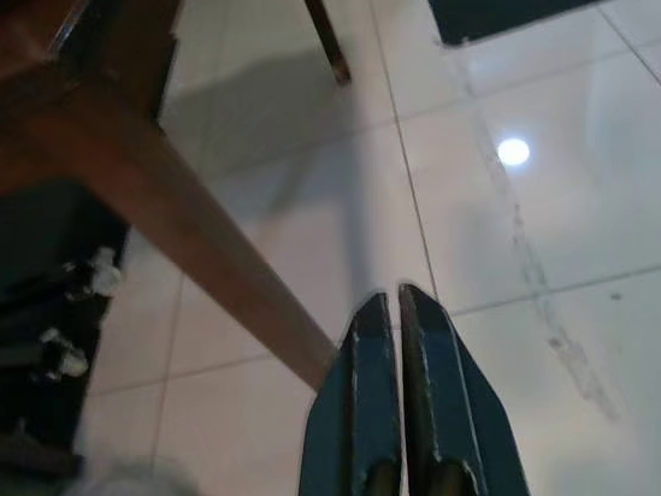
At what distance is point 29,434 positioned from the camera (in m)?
0.932

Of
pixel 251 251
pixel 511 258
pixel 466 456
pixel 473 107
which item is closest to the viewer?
pixel 466 456

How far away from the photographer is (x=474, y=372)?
0.263 ft

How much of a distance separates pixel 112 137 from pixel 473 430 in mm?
267

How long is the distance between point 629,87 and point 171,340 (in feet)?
3.504

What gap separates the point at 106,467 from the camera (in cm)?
88.7

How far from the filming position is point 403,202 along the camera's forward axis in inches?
39.28

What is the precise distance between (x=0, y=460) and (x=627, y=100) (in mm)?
1300

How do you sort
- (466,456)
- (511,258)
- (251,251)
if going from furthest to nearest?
(511,258) > (251,251) > (466,456)

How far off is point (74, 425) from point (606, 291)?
0.986 m

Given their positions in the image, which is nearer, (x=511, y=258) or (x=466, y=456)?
(x=466, y=456)

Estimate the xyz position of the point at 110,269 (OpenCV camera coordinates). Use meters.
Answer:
(-0.496, 0.048, 1.126)

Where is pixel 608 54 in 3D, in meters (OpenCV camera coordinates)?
(0.613, -0.426, 1.035)

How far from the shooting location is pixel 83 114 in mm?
261

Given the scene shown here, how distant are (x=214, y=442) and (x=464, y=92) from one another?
2.983 feet

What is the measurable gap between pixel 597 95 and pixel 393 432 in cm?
112.0

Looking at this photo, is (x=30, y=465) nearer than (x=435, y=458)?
No

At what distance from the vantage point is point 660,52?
988mm

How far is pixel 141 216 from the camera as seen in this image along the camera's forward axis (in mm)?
325

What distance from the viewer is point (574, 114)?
97.4cm

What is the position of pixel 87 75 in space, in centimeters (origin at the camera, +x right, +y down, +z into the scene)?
(-12.6, -9.0, 25.8)

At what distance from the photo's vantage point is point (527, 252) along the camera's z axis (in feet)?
2.755

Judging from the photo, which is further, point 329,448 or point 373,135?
point 373,135
